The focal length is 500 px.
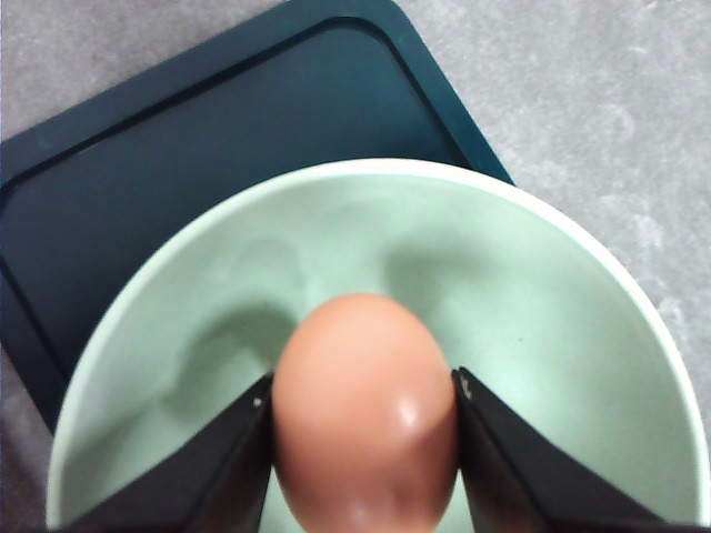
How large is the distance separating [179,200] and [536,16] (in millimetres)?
146

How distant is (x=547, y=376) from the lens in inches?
5.51

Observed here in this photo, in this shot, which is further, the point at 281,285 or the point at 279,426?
the point at 281,285

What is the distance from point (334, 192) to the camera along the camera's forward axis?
115mm

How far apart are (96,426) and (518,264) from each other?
0.340 feet

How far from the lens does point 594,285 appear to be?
0.383ft

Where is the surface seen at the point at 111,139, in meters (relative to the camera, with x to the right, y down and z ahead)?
(-0.084, -0.041, 0.165)

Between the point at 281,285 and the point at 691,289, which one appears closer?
the point at 281,285

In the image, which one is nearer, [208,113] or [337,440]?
[337,440]

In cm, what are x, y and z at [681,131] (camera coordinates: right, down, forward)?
(11.7, -5.0, 19.0)

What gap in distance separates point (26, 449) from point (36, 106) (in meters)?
0.11

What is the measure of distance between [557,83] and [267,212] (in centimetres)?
13.1

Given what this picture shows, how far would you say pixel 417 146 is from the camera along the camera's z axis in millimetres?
175

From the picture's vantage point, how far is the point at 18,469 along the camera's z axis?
149 millimetres

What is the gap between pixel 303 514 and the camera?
0.10 m

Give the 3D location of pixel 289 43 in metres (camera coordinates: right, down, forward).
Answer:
(-0.028, -0.076, 0.174)

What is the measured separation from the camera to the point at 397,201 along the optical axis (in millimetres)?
122

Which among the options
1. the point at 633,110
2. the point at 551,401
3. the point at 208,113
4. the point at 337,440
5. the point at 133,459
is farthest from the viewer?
the point at 633,110

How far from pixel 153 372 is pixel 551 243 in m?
0.10

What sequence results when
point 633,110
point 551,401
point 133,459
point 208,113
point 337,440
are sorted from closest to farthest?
point 337,440, point 133,459, point 551,401, point 208,113, point 633,110

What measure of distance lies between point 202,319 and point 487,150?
0.354 ft

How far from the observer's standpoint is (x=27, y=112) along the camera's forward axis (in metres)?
0.17

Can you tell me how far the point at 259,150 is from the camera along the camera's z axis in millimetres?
169
